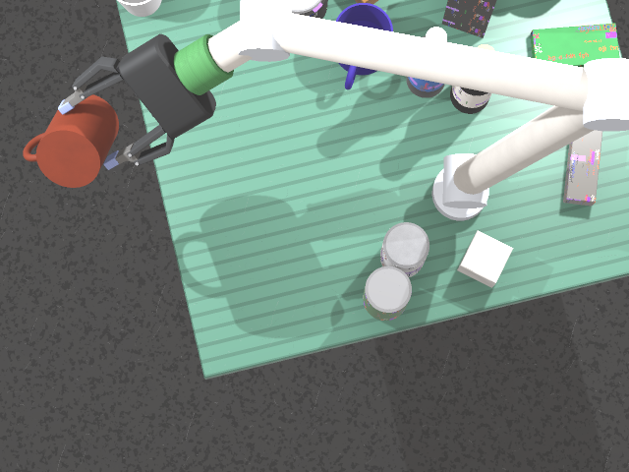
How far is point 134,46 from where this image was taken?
250.2 centimetres

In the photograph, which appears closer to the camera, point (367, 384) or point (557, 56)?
point (557, 56)

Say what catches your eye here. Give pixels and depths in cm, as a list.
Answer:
- can (405, 248): 233.1 cm

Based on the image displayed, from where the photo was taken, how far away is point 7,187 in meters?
3.149

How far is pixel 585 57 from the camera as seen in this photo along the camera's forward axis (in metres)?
2.468

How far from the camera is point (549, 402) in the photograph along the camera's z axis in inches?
121.38

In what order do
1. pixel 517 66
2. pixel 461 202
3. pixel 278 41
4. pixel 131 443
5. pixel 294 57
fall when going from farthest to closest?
pixel 131 443, pixel 294 57, pixel 461 202, pixel 278 41, pixel 517 66

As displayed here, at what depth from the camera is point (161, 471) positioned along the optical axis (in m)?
3.067

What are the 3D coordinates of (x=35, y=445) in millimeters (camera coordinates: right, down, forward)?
(-520, 392, 3075)

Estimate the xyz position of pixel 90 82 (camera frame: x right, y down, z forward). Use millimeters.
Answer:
(-431, -297, 3180)

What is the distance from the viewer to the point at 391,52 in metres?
1.922

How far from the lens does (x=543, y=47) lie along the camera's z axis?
8.104 feet

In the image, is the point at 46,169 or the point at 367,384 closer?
the point at 46,169

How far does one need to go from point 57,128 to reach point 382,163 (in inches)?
22.65

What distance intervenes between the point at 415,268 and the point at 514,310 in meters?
0.791

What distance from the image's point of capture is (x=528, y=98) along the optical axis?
1862mm

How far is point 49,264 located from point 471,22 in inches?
42.11

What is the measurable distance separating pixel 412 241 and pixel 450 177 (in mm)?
107
